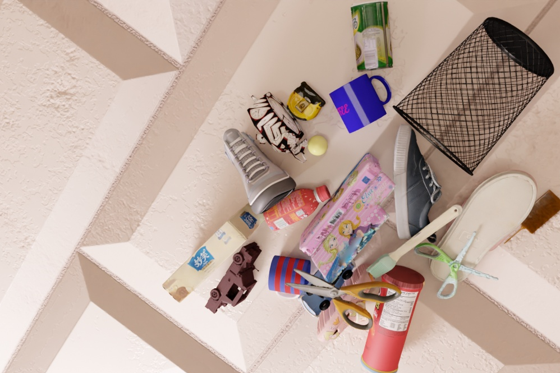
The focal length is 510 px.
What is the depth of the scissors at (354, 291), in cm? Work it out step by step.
Edges: (289, 283), (396, 299)
True span across the line of sight ≈ 20.5 cm
Span in pixels = √((396 - 289)² + (299 - 283)²) = 108 px
Depth = focal length × true span / span in pixels = 510 × 20.5 / 108 = 96.8 cm
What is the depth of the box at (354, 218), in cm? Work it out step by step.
Edges: (386, 174), (314, 264)
True span across the line of sight ≈ 22.1 cm
Span in pixels = √((386 - 314)² + (264 - 174)²) = 115 px
Depth = focal length × true span / span in pixels = 510 × 22.1 / 115 = 98.0 cm
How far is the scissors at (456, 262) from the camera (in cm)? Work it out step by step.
Edges: (418, 254), (476, 232)
True span across the line of sight ≈ 12.2 cm
Span in pixels = √((476 - 418)² + (254 - 232)²) = 62 px
Depth = focal length × true span / span in pixels = 510 × 12.2 / 62 = 100.4 cm
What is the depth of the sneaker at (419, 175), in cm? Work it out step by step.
Edges: (404, 124), (408, 239)
True span across the line of sight ≈ 21.7 cm
Span in pixels = √((408 - 404)² + (239 - 124)²) = 115 px
Depth = focal length × true span / span in pixels = 510 × 21.7 / 115 = 96.2 cm
